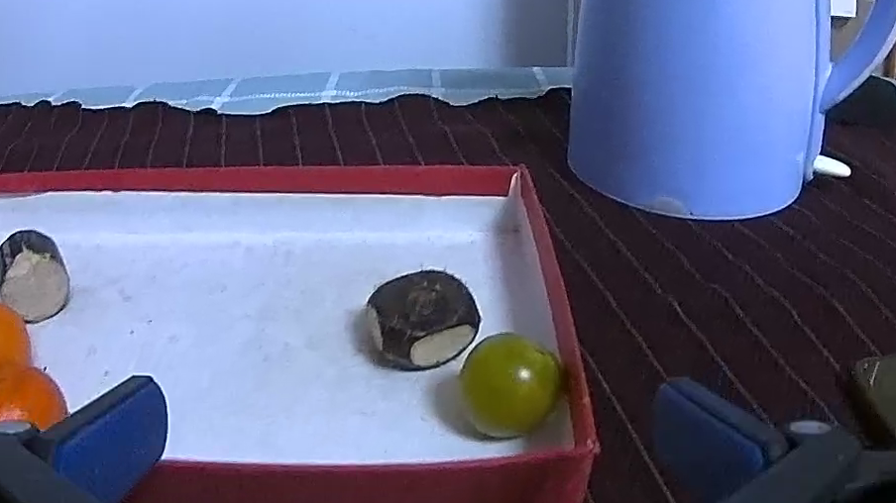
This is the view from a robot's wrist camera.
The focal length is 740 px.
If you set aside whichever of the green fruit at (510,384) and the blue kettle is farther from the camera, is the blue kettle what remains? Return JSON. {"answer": "no"}
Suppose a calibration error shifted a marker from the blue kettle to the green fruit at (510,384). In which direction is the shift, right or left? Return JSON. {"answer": "left"}
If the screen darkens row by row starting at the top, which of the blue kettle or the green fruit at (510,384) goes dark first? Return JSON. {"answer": "the blue kettle"}
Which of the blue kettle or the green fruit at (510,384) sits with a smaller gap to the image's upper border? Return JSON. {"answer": "the blue kettle"}
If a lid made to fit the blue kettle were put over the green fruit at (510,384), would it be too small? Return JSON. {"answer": "no"}
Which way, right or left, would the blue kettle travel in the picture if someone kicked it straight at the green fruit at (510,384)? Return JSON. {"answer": "left"}
